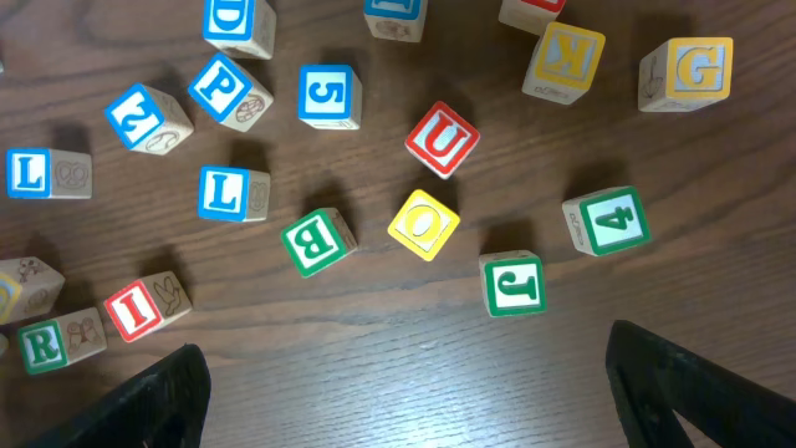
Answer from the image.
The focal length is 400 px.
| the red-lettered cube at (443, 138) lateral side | right |
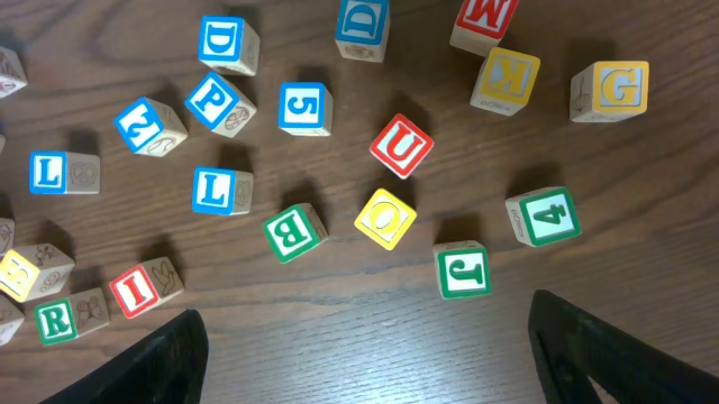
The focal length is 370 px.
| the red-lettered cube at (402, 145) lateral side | right |
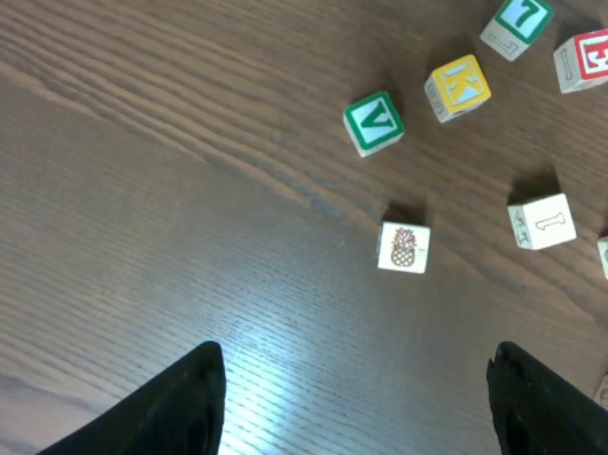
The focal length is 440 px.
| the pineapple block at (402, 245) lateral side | right |
